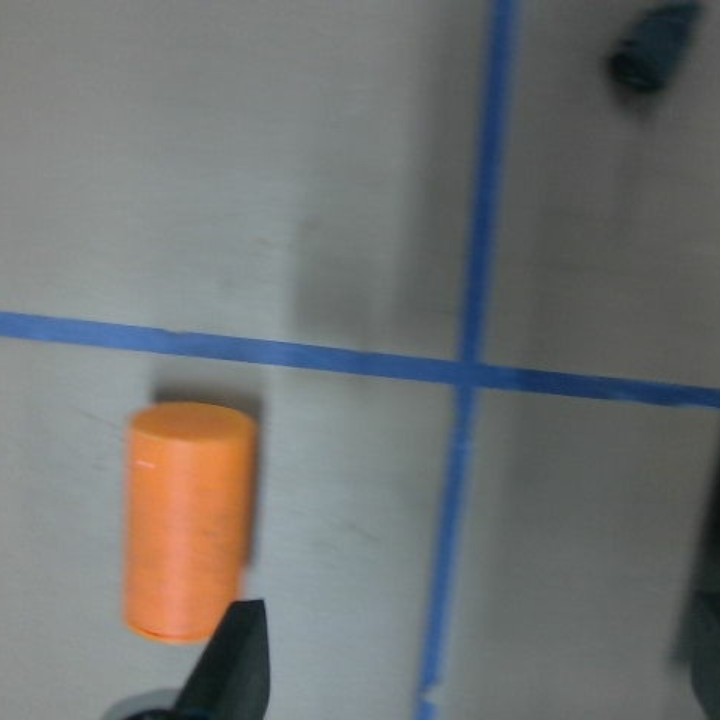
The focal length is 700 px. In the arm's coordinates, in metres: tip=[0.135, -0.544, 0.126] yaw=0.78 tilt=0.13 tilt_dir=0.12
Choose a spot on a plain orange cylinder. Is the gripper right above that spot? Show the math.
Plain orange cylinder: at (191, 449)
Where the gripper would land: (416, 434)
Offset right in the image ≈ -0.084 m
Offset up in the image ≈ 0.012 m, after correcting for the viewing angle (in raw pixels, the point is below the landing spot)
Image right, in the arm's axes = (cos(yaw), sin(yaw)) = (cos(0.78), sin(0.78)) = (0.711, 0.703)
Image up, in the arm's axes = (-sin(yaw), cos(yaw)) = (-0.703, 0.711)
Move = offset right · image right + offset up · image up = -0.084 · (0.711, 0.703) + 0.012 · (-0.703, 0.711) = (-0.068, -0.051) m
Goal = tip + move = (0.135, -0.544) + (-0.068, -0.051) = (0.067, -0.595) m
Distance to move = √((-0.068)² + (-0.051)²) = 0.085 m
Lined up (within 0.02 m)? 0.085 ≥ 0.02, so no
